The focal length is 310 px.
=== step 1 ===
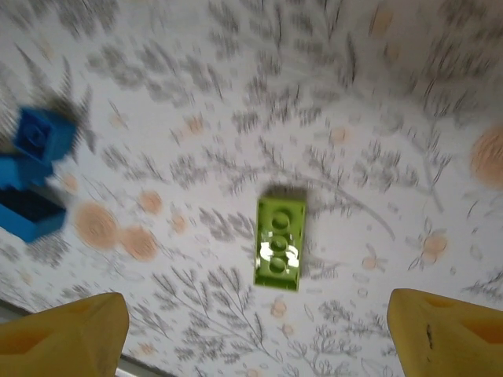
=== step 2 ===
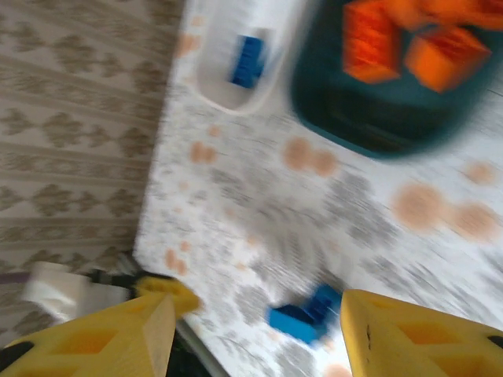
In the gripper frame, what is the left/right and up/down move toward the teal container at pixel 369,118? 114 millimeters to the right, 7 millimeters up.
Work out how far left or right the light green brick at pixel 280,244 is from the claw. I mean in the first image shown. 17 millimeters to the right.
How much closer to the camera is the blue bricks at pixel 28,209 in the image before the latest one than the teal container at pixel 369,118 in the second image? 64 millimeters.
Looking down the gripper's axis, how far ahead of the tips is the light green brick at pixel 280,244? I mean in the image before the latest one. 103 millimeters.
